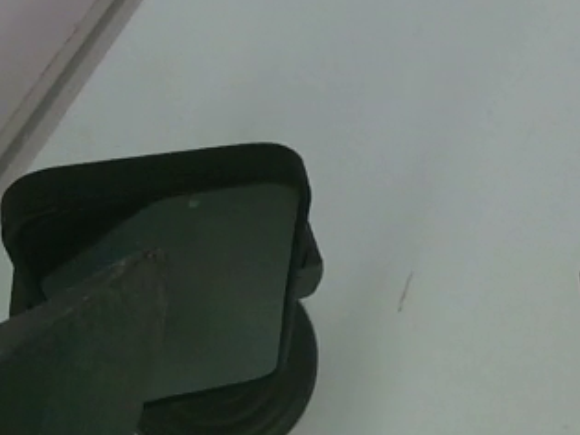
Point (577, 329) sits 429 mm from the camera.
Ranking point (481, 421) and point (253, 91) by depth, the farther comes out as point (253, 91).
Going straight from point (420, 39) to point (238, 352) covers 316 mm.
